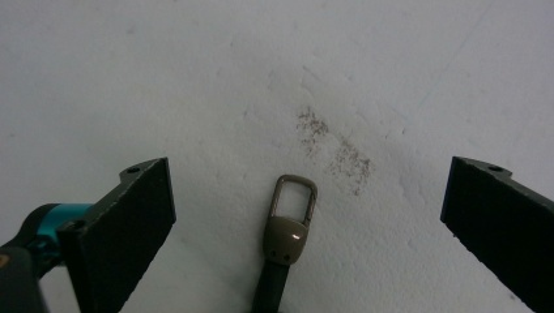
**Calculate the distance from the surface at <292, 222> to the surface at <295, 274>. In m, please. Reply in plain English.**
Around 0.027 m, point to point.

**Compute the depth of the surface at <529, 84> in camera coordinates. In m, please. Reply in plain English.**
0.165 m or so.

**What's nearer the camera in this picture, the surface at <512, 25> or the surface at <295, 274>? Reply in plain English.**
The nearer one is the surface at <295, 274>.

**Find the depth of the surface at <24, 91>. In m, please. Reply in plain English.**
0.145 m or so.

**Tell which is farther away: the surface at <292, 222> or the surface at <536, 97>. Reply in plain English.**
the surface at <536, 97>

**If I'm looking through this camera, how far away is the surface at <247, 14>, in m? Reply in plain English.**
About 0.161 m from the camera.

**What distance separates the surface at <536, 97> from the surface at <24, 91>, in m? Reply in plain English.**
Just about 0.281 m.

